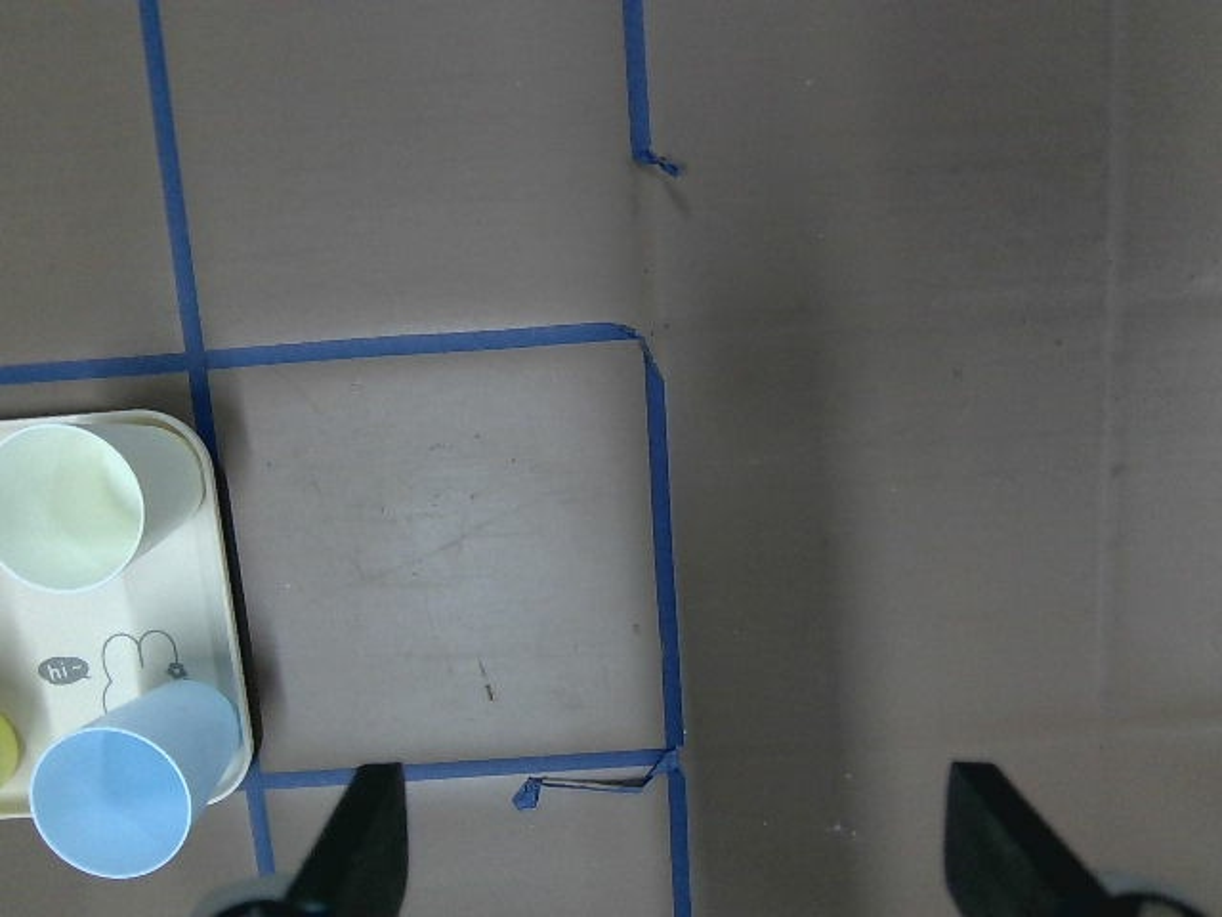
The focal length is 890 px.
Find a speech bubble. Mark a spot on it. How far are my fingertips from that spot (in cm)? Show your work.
Where the fingertips would meet: at (684, 780), depth ≈ 16.0 cm
Speech bubble: at (62, 669), depth ≈ 49.4 cm
Ahead = object depth - fingertip depth = 49.4 - 16.0 = 33.4 cm
Right of the fingertips ≈ -32.2 cm
Down from the fingertips ≈ 5.9 cm
Distance = √(ahead² + right² + down²) = √(33.4² + (-32.2)² + 5.9²) = 46.8 cm
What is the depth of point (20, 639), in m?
0.492
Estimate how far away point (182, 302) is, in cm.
46.2
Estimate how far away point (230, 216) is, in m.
0.455
